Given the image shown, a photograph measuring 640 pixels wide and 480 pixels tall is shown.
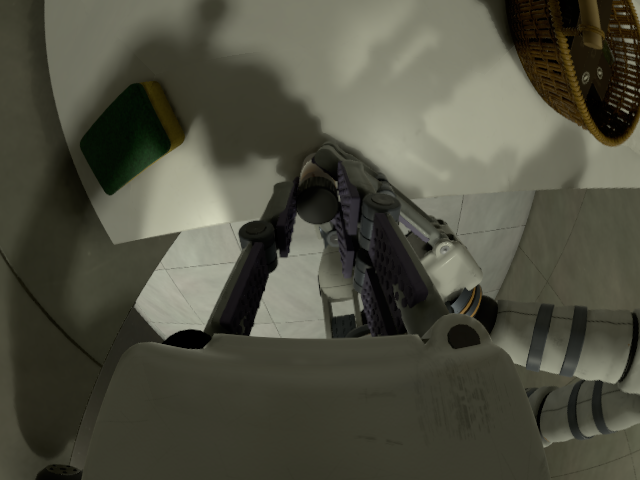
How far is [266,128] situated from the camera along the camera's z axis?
172mm

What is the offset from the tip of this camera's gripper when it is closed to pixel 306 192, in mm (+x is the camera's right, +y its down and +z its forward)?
(-6, -9, 0)

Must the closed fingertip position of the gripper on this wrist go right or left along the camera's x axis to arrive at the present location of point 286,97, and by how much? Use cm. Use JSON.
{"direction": "left", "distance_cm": 2.3}

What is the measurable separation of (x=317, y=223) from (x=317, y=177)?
0.088ft

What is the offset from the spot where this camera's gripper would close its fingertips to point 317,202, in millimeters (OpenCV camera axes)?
(0, -4, 3)

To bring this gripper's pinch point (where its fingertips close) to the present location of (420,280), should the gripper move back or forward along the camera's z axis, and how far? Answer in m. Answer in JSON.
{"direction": "back", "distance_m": 0.073}

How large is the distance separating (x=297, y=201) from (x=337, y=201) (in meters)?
0.02

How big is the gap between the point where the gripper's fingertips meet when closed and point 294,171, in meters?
0.08

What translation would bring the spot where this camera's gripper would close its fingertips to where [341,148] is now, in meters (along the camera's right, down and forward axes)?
(0.019, -0.056, 0.054)

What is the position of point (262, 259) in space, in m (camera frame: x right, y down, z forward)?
(-0.021, 0.007, 0.088)

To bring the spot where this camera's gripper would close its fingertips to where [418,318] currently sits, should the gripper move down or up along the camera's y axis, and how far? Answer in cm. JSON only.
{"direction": "down", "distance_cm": 3.5}

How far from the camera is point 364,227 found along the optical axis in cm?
9.2

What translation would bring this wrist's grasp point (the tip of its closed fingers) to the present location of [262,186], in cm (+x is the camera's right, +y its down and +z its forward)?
(-4.8, -3.0, 7.2)

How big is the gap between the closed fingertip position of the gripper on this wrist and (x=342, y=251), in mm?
26

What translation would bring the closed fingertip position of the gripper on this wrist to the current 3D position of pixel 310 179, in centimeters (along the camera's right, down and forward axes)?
(-0.4, -1.9, 0.8)

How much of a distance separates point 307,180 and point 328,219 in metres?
0.03

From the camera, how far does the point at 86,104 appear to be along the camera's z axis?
13.5cm

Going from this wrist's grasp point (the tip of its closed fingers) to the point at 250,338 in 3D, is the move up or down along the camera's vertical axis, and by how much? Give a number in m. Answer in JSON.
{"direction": "down", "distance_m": 0.036}

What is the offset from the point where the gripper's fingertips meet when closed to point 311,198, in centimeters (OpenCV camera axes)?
(-0.3, -0.6, 0.2)

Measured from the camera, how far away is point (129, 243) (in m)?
0.30
